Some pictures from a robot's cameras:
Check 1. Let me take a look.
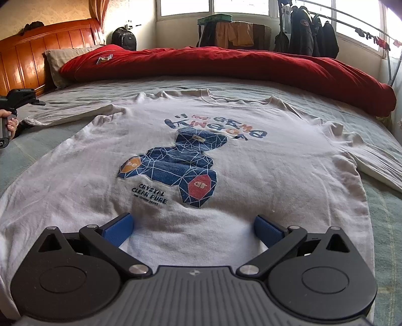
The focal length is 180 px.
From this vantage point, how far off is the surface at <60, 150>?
225 mm
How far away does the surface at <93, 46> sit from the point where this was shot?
1202 mm
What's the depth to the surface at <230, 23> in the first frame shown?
1307 mm
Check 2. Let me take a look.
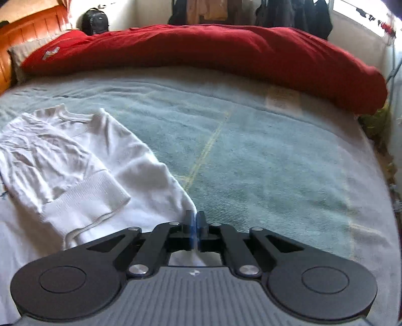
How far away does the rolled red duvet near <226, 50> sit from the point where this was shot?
375 mm
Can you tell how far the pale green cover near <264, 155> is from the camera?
216 mm
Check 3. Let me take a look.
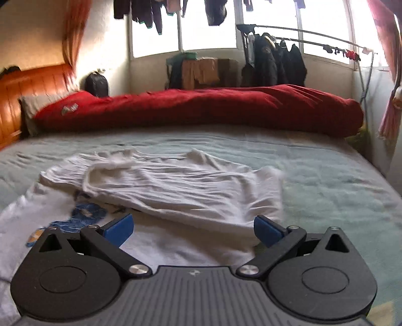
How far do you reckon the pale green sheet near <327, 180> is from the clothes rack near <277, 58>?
1409 mm
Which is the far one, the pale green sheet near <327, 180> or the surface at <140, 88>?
the surface at <140, 88>
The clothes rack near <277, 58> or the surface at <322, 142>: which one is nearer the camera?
the surface at <322, 142>
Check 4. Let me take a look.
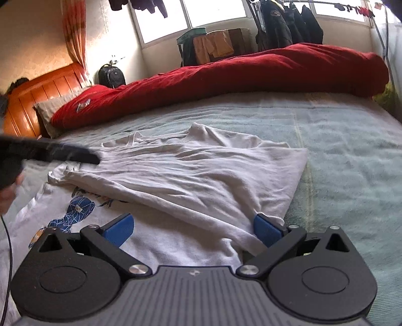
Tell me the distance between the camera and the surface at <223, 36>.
1313 mm
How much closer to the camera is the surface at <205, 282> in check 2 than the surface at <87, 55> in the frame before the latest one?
1508 mm
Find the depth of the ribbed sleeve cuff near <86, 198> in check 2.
149 mm
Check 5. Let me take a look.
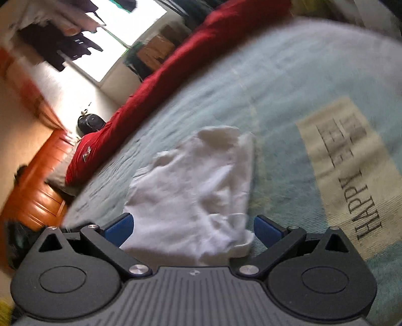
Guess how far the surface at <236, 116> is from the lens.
276 mm
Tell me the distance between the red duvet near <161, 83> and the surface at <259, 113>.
592 mm
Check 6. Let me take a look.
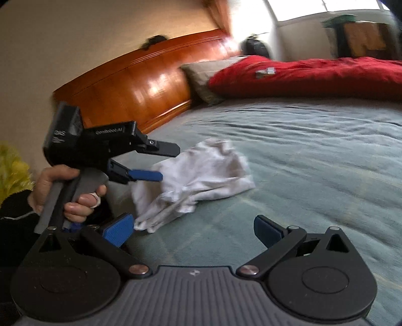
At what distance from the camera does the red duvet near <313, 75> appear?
543 mm
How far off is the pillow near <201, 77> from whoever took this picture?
1130 mm
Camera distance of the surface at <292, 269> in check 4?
54 mm
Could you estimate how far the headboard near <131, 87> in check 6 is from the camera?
1040 mm
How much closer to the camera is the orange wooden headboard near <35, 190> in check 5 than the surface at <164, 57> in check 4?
1070 mm
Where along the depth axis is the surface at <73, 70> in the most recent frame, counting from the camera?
874 mm
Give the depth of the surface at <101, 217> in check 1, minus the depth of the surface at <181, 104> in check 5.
-371 mm
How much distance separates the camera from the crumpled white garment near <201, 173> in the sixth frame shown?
365 mm
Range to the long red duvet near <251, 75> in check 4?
477 mm
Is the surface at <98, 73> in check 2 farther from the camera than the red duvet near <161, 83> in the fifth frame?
no
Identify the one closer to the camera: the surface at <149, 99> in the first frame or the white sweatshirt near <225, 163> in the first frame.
the white sweatshirt near <225, 163> in the first frame
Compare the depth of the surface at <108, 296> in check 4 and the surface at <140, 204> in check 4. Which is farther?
the surface at <140, 204> in check 4
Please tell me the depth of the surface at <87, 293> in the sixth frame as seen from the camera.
39 mm
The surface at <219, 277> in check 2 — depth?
54 mm
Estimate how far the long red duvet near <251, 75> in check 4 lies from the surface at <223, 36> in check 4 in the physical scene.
1241 mm
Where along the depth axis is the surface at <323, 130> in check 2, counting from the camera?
266 mm
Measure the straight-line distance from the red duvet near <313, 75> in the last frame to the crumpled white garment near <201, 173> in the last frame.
616 mm
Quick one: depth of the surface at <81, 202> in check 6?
212 mm
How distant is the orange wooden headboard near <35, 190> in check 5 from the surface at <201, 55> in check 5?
1609 mm
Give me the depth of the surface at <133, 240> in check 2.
76 mm
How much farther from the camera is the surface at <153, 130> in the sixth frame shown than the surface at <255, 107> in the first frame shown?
737 mm
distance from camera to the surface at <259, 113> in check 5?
241 mm
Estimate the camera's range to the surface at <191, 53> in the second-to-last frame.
618 mm
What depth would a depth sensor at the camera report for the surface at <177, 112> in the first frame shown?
306 mm
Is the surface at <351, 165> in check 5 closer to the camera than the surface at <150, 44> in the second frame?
yes
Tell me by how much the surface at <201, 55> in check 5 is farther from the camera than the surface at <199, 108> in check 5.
222 mm
